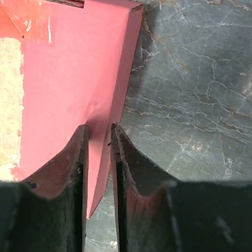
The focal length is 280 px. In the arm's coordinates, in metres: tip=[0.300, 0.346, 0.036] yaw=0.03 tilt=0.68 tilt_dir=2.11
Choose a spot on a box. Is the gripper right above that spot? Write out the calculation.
Box: pixel (62, 53)
Spot straight below the gripper: (99, 131)
Error right in the picture ≈ -0.018 m
Error up in the picture ≈ 0.041 m
Picture right, in the arm's axes = (cos(yaw), sin(yaw)) = (cos(0.03), sin(0.03)) = (1.000, 0.030)
Picture up, in the arm's axes = (-sin(yaw), cos(yaw)) = (-0.030, 1.000)
Move = error right · picture right + error up · picture up = -0.018 · (1.000, 0.030) + 0.041 · (-0.030, 1.000) = (-0.019, 0.040) m
Target = tip + move = (0.300, 0.346) + (-0.019, 0.040) = (0.281, 0.386) m
Distance to move = √((-0.019)² + 0.040²) = 0.044 m
Lined up (within 0.02 m)? 0.044 ≥ 0.02, so no
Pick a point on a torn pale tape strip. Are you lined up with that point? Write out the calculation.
Torn pale tape strip: pixel (5, 97)
Spot straight below the gripper: (99, 131)
Error right in the picture ≈ -0.057 m
Error up in the picture ≈ 0.014 m
Picture right, in the arm's axes = (cos(yaw), sin(yaw)) = (cos(0.03), sin(0.03)) = (1.000, 0.030)
Picture up, in the arm's axes = (-sin(yaw), cos(yaw)) = (-0.030, 1.000)
Move = error right · picture right + error up · picture up = -0.057 · (1.000, 0.030) + 0.014 · (-0.030, 1.000) = (-0.057, 0.012) m
Target = tip + move = (0.300, 0.346) + (-0.057, 0.012) = (0.243, 0.358) m
Distance to move = √((-0.057)² + 0.012²) = 0.058 m
Lined up (within 0.02 m)? 0.058 ≥ 0.02, so no
